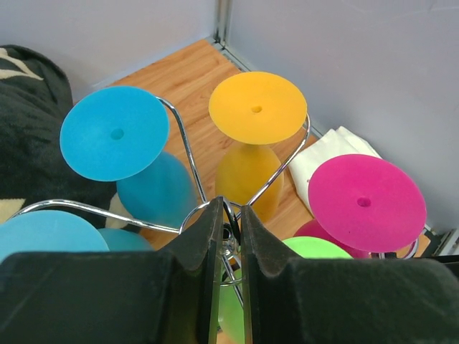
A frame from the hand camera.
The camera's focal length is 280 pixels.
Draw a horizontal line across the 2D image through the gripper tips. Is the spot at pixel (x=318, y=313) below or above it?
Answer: below
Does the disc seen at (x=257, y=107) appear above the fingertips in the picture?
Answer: yes
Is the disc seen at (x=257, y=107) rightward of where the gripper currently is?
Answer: yes
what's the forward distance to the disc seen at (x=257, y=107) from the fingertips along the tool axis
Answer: approx. 100 mm
